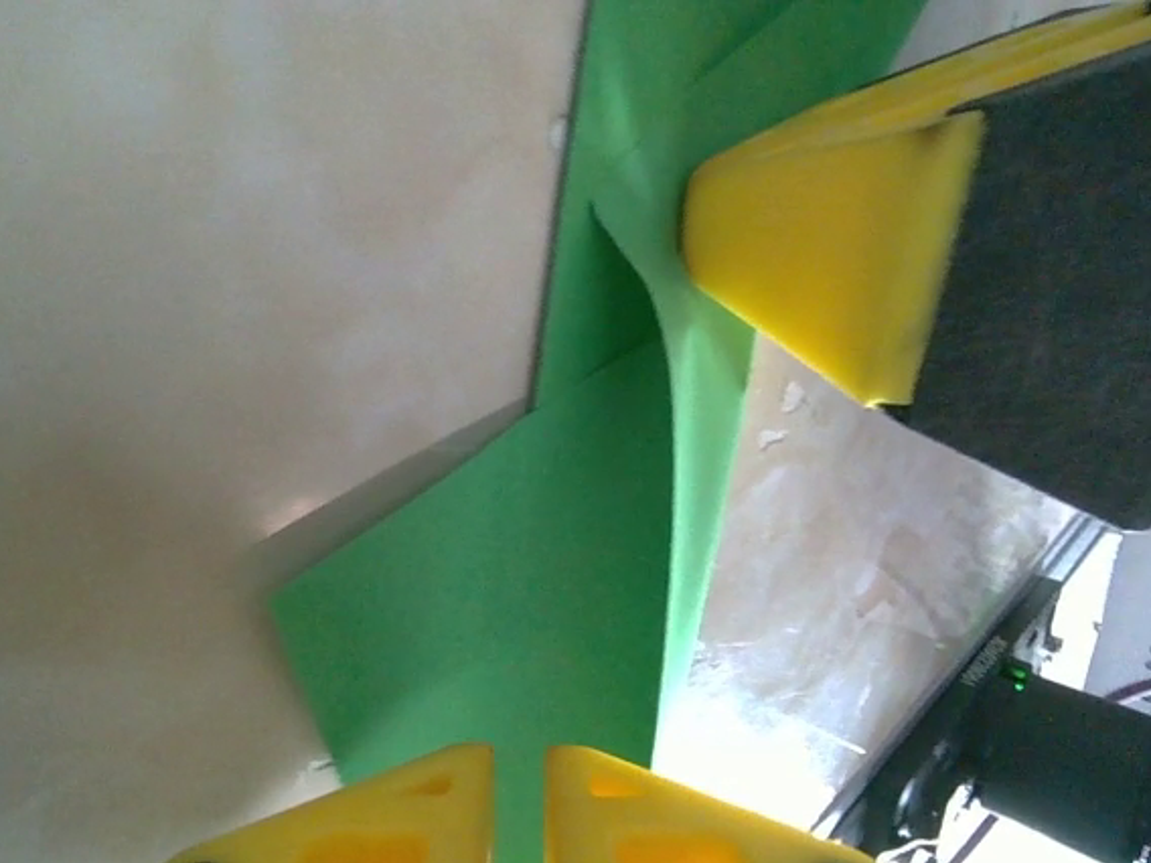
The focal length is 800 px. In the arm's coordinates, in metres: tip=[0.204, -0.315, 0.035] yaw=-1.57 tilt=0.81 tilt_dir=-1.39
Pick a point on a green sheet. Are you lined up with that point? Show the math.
Green sheet: at (515, 612)
Where the gripper would land if lowered vertically: (404, 709)
Gap right in the image ~ 0.021 m
Gap up in the image ~ 0.007 m
Image right, in the arm's axes = (cos(yaw), sin(yaw)) = (cos(-1.57), sin(-1.57)) = (0.001, -1.000)
Image up, in the arm's axes = (-sin(yaw), cos(yaw)) = (1.000, 0.001)
Move = gap right * image right + gap up * image up = 0.021 * (0.001, -1.000) + 0.007 * (1.000, 0.001) = (0.007, -0.021) m
New position = tip + move = (0.204, -0.315) + (0.007, -0.021) = (0.211, -0.336) m
Length of the move = sqrt(0.007**2 + (-0.021)**2) = 0.022 m
Lined up (within 0.02 m)? 0.022 >= 0.02, so no
